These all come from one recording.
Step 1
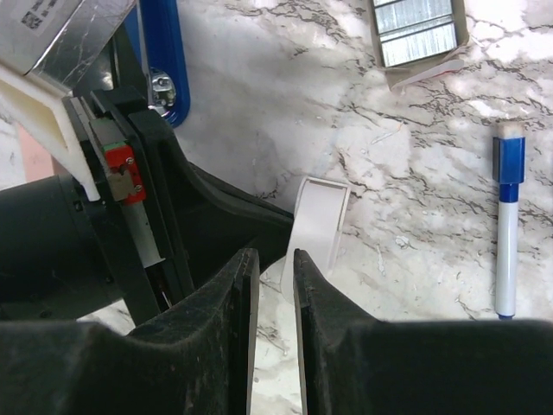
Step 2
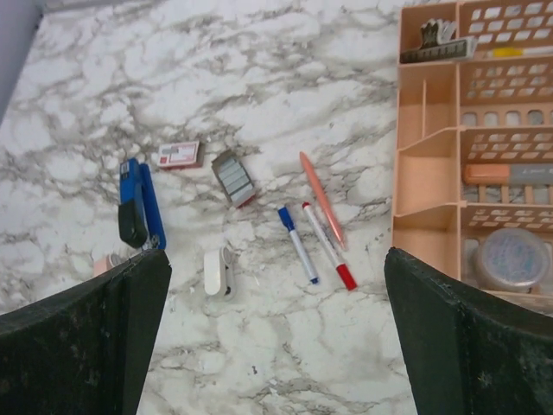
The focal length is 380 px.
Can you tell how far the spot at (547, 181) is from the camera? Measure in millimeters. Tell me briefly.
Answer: 394mm or so.
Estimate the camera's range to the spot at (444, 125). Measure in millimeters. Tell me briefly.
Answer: Somewhere near 444mm.
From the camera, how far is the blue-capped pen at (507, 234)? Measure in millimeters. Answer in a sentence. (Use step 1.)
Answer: It's roughly 192mm from the lens.
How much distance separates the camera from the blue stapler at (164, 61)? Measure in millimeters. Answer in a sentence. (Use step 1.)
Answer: It's roughly 217mm from the lens.
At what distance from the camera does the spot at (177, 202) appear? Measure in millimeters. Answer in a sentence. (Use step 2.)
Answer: It's about 549mm away.
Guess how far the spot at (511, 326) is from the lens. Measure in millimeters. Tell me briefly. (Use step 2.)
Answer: About 69mm from the camera.
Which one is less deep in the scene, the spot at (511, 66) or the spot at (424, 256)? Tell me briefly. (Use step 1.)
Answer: The spot at (511, 66).
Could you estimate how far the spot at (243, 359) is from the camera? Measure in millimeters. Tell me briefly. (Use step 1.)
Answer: Close to 104mm.
